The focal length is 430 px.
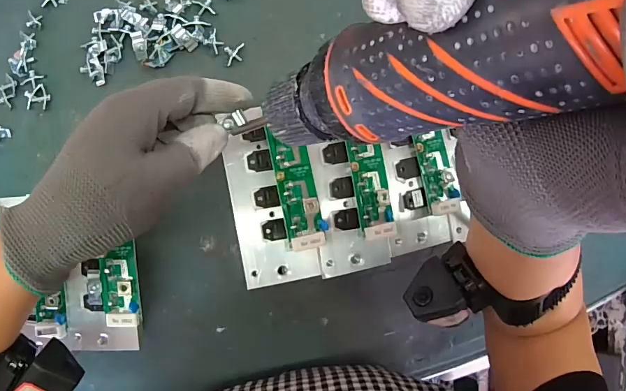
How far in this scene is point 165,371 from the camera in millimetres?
335

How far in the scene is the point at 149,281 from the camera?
33.7cm

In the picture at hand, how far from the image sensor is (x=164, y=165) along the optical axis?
0.200m

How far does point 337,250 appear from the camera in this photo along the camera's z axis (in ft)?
1.045

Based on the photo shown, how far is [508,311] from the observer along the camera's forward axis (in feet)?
0.746

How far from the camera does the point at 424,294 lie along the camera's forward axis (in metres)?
0.231

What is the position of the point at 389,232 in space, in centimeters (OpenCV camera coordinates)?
(5.5, 2.7, 30.7)

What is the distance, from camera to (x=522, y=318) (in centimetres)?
22.4

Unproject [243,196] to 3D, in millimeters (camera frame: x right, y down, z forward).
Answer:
(-50, 1, 306)

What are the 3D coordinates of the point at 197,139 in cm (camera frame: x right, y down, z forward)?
(-6.0, -2.9, 21.8)

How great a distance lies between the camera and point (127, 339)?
284mm

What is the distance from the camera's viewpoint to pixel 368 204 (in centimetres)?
31.4
